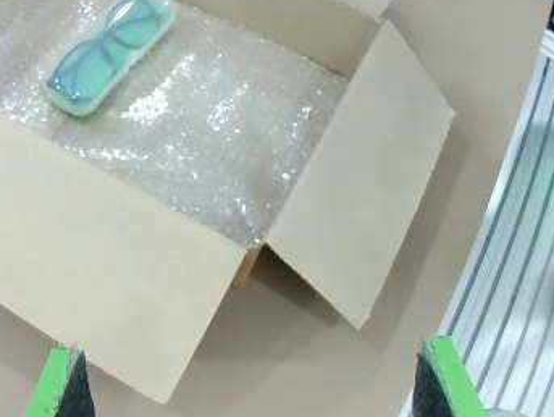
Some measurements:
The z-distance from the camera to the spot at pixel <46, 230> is 40.6 cm.
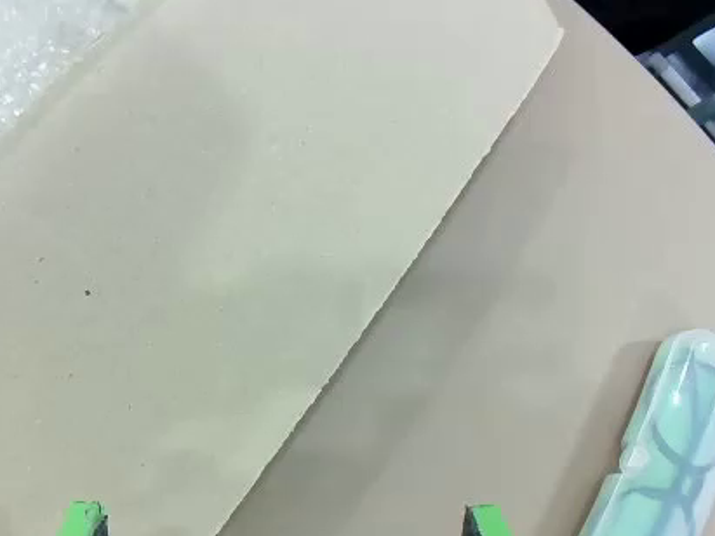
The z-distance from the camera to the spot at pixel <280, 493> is 23.4 cm.
